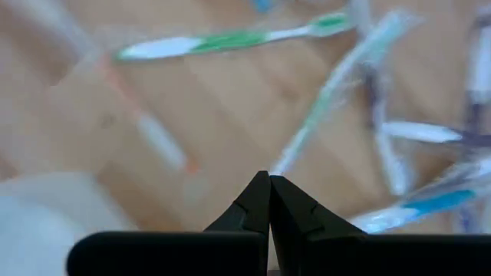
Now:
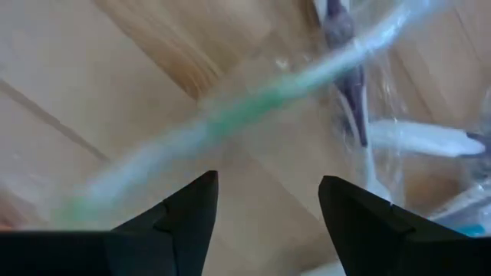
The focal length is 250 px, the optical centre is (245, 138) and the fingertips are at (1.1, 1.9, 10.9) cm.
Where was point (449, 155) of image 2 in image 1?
[438, 141]
